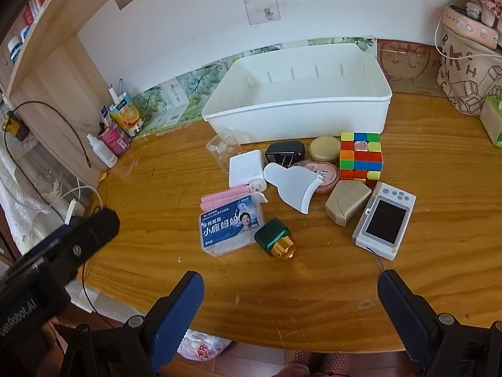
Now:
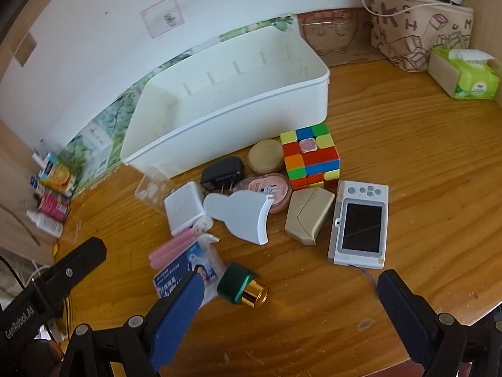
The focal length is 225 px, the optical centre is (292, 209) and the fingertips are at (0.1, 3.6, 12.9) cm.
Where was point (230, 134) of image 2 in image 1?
[300, 122]
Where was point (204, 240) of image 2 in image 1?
[255, 197]
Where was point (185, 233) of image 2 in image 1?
[241, 188]
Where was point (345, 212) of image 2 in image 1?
[376, 205]
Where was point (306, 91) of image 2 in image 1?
[369, 104]
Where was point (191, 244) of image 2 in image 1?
[243, 196]
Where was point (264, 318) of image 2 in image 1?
[284, 273]
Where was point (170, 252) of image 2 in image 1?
[222, 199]
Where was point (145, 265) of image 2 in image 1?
[194, 207]
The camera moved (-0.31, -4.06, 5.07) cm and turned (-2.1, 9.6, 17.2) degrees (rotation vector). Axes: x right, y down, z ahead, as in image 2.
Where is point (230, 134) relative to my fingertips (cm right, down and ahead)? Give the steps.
Match in image 1: (300, 122)
Lens distortion: too large to triangulate
Depth ≈ 27.6 cm
Right of the camera ≈ -8.1 cm
Down from the camera ≈ -9.8 cm
From the fingertips = (right, down, depth) - fingertips = (-8.1, -9.8, 27.6) - (0.1, 3.6, 12.9) = (-8.2, -13.4, 14.7) cm
Would the fingertips close on that exact spot? no
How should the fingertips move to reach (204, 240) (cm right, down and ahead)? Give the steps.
Match in image 1: (255, 197)
Lens distortion: too large to triangulate
Depth ≈ 23.5 cm
Right of the camera ≈ -9.8 cm
Down from the camera ≈ 3.5 cm
From the fingertips = (right, down, depth) - fingertips = (-9.8, 3.5, 23.5) - (0.1, 3.6, 12.9) = (-9.9, -0.1, 10.6) cm
Would the fingertips close on that exact spot? no
